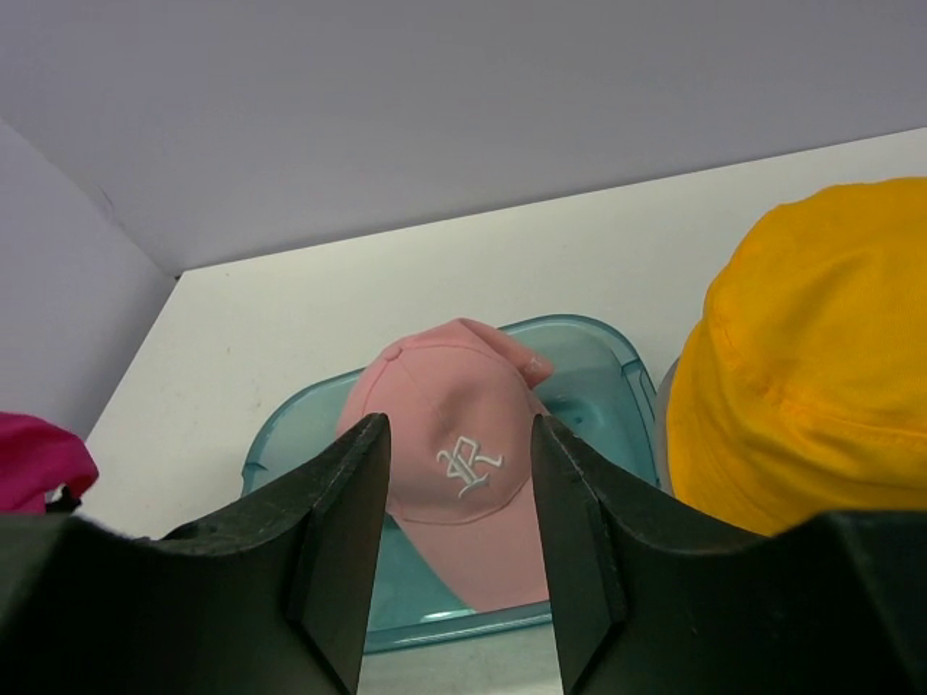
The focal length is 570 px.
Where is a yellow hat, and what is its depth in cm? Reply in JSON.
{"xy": [797, 413], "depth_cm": 23.4}
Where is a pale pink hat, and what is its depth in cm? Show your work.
Pixel: (452, 384)
Endpoints: (440, 578), (447, 325)
Size in the image = √((447 − 440)² + (578 − 325)²) = 253 px
Physical size ≈ 20.5 cm
Depth = focal length × physical size ÷ size in the image = 570 × 20.5 ÷ 253 = 46.2 cm
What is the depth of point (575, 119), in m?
0.64
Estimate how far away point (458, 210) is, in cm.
78.0
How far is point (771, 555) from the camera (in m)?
0.04
